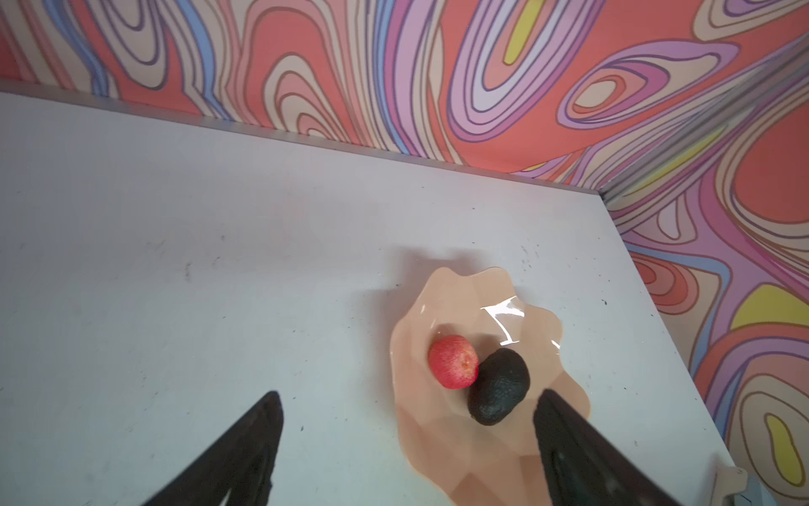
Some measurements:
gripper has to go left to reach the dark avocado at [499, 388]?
No
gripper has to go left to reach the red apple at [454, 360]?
No
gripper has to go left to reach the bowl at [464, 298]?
No
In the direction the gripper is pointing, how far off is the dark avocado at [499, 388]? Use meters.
Roughly 0.156 meters ahead of the tips.
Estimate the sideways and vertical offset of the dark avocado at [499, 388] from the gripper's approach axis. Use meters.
Move 0.106 meters right and 0.186 meters down.
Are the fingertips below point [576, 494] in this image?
No.
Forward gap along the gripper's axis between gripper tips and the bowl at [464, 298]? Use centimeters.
Around 25.0 centimeters to go.
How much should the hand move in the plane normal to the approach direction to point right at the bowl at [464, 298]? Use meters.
Move the gripper 0.081 meters right and 0.139 meters down.
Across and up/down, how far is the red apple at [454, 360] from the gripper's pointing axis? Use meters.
Shift 0.055 meters right and 0.159 meters down.
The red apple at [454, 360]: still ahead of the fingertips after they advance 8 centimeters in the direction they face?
Yes
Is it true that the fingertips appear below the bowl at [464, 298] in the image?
Yes.
